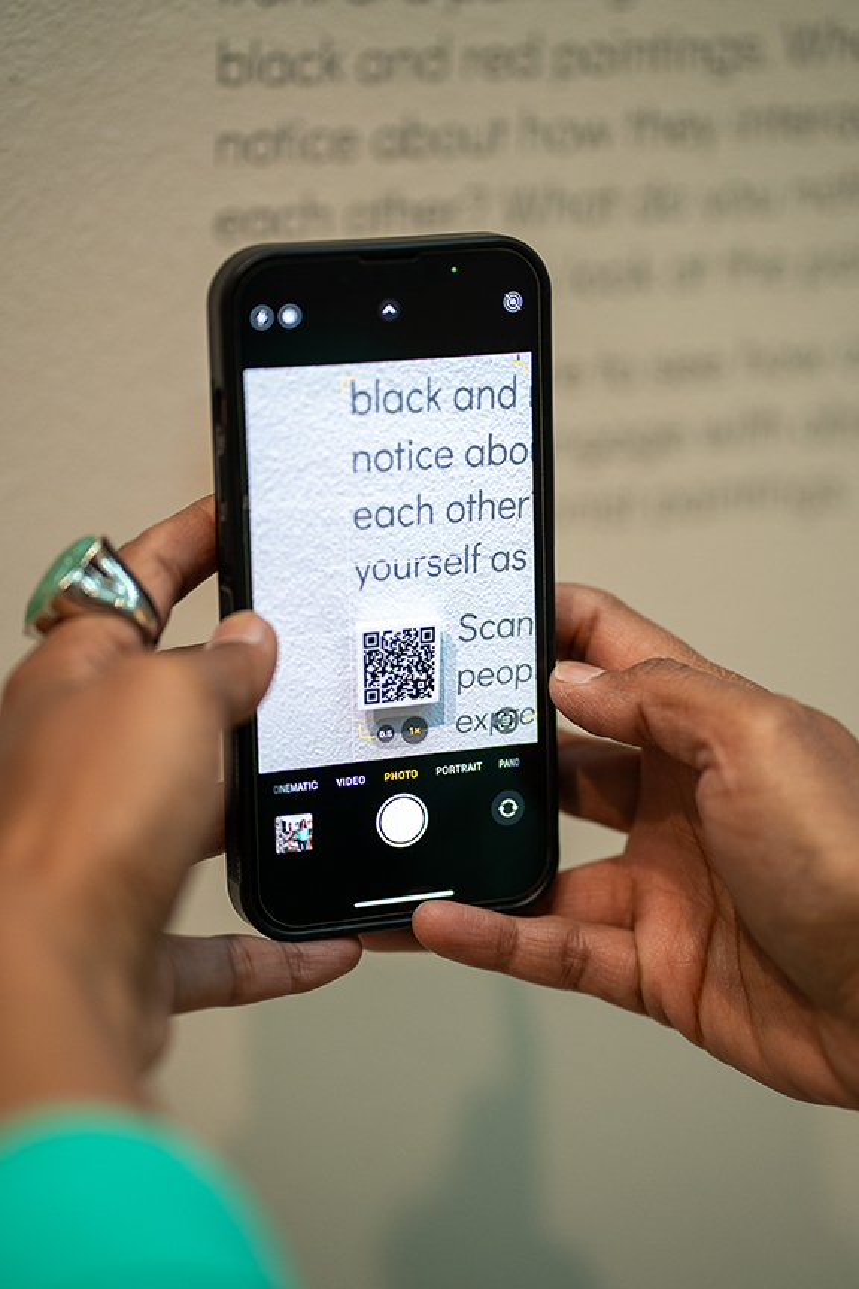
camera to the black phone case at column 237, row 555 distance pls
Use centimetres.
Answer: Approximately 33.1 centimetres.
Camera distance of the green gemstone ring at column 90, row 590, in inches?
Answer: Approximately 12.3 inches.
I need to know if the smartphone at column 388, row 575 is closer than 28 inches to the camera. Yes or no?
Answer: Yes.
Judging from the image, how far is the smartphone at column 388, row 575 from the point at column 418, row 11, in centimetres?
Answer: Approximately 16.5 centimetres.
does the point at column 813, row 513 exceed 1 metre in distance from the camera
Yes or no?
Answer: No.
